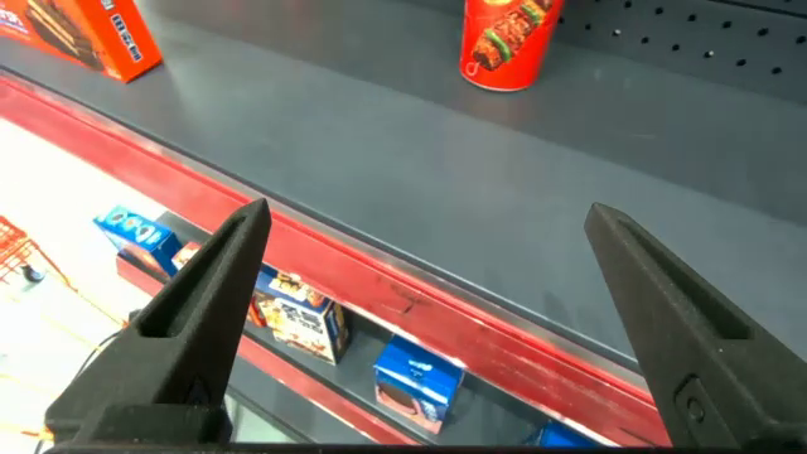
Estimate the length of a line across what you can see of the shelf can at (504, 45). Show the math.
True size: about 6.8 cm
Opposite edges: (462, 45), (546, 45)
Size in pixels = 546 - 462 = 84 px
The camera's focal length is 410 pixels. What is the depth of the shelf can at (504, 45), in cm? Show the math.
Distance = focal length * true size / size in pixels = 410 * 6.8 / 84 = 33.2 cm
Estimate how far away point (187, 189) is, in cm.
32.0
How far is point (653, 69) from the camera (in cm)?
39.7
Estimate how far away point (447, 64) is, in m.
0.390
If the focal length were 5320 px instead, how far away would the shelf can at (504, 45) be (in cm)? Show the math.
Distance = focal length * true size / size in pixels = 5320 * 6.8 / 84 = 430.7 cm
